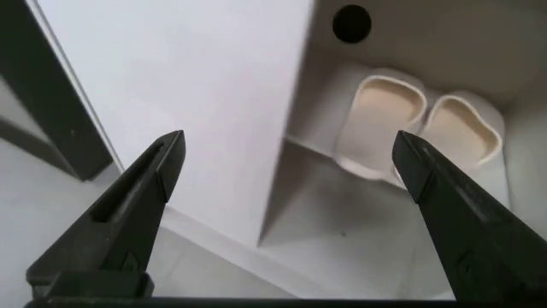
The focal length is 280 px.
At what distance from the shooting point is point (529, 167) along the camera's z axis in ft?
1.045

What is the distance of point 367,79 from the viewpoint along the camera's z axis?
375 mm

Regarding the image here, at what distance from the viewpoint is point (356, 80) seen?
43.5 centimetres

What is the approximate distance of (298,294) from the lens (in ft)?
1.515

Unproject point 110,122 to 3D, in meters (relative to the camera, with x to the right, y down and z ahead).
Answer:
(-0.258, -0.049, 0.443)

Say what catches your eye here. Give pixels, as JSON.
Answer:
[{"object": "cream slippers", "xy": [451, 135]}]

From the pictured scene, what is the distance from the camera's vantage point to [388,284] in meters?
0.462

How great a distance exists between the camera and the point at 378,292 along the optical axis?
1.490ft

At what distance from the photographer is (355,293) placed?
454 millimetres

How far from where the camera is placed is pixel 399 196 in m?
0.551

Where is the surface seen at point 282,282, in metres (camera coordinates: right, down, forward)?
(0.016, 0.208, 0.449)
